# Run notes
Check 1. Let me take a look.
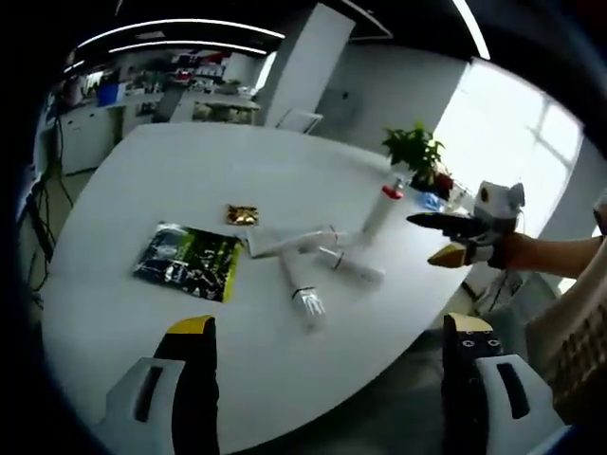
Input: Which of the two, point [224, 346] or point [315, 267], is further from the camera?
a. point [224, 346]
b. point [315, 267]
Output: b. point [315, 267]
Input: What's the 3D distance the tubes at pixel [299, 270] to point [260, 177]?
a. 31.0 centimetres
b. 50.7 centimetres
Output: a. 31.0 centimetres
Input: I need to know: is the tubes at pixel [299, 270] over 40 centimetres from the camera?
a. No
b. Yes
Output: a. No
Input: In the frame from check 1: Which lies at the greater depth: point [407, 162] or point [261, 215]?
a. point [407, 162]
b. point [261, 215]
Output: a. point [407, 162]
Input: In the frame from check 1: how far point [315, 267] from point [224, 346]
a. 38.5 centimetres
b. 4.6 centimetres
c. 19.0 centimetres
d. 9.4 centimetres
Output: c. 19.0 centimetres
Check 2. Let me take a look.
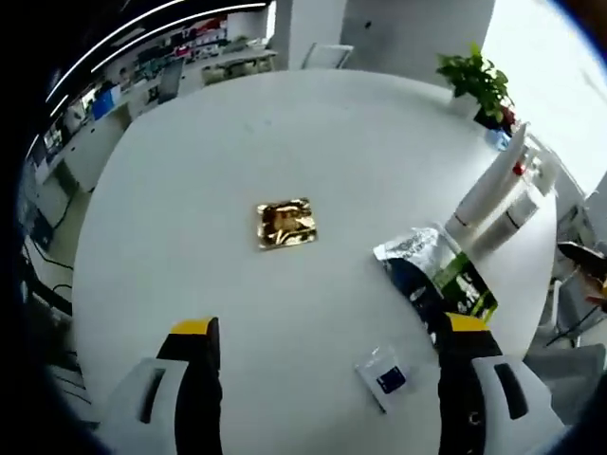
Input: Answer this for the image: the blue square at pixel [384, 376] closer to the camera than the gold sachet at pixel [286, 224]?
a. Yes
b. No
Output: a. Yes
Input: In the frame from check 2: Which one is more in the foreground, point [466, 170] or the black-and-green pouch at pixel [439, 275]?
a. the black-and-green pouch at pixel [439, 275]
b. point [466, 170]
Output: a. the black-and-green pouch at pixel [439, 275]
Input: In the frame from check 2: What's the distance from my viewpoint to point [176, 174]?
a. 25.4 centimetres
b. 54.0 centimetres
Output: a. 25.4 centimetres
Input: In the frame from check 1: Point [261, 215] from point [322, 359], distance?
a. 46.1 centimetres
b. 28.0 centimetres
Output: b. 28.0 centimetres
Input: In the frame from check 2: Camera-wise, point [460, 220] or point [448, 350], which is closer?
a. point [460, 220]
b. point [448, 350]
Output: b. point [448, 350]
